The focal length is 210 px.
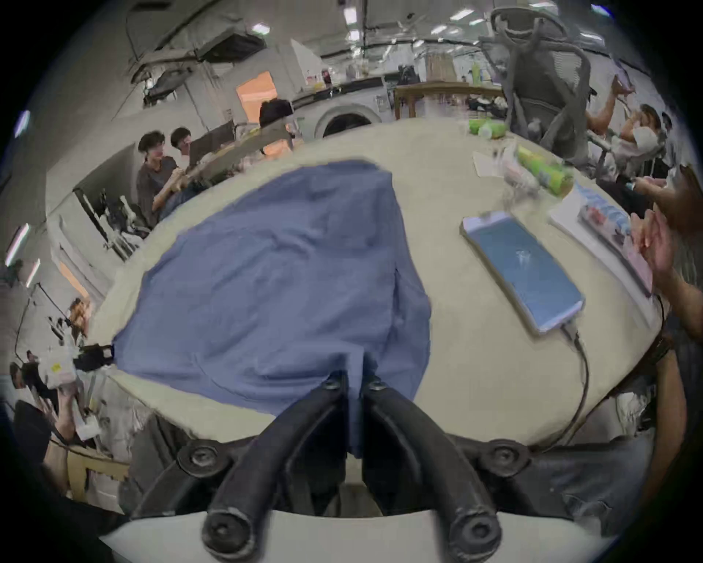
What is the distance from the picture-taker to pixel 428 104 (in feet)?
3.194

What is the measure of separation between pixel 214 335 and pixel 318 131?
1349 millimetres

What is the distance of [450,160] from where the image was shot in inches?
13.40

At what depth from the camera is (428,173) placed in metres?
0.320

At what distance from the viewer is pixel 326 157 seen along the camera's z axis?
1.834 feet

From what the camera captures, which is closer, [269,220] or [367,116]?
[269,220]

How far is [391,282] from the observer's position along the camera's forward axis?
175 millimetres

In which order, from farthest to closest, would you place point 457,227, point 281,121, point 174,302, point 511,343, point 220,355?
point 281,121, point 174,302, point 457,227, point 220,355, point 511,343

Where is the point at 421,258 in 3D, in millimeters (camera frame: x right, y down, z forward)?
(72, -23, 204)

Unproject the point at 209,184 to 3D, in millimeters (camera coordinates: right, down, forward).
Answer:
(-1146, -783, 1316)

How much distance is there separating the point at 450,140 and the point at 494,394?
58.5cm

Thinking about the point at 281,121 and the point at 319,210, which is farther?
the point at 281,121

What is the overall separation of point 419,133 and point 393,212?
1.724 ft

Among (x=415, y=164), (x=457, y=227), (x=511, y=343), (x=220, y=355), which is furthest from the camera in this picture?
(x=415, y=164)

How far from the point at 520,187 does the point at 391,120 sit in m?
1.164

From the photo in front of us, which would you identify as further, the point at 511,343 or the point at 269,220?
the point at 269,220

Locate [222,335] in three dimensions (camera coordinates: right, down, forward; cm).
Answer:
(-14.2, 5.9, 19.7)

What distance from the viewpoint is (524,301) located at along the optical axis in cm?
13.6

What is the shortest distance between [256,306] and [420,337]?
163 millimetres

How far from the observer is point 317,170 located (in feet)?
1.139

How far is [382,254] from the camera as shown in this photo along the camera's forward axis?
196 millimetres

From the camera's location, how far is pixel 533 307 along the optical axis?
0.129 metres

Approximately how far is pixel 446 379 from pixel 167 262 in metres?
0.597
